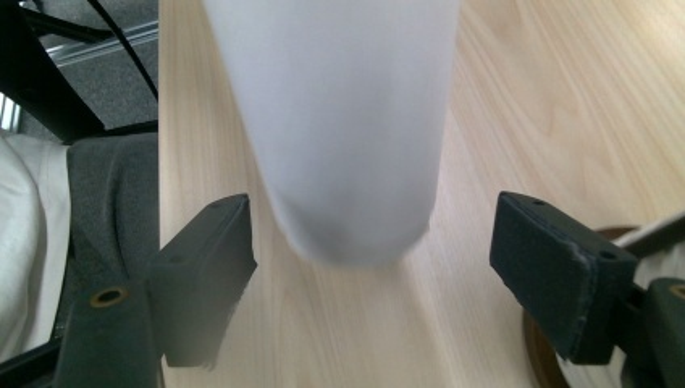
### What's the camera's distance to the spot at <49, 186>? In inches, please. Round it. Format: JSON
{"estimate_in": 12}

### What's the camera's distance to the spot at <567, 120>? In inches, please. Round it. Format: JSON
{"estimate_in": 8}

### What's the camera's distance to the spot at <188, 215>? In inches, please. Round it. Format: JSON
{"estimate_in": 8}

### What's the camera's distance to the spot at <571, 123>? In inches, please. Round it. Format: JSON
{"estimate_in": 8}

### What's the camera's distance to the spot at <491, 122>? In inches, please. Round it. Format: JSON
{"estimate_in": 8}

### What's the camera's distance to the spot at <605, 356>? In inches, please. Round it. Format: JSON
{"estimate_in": 3}

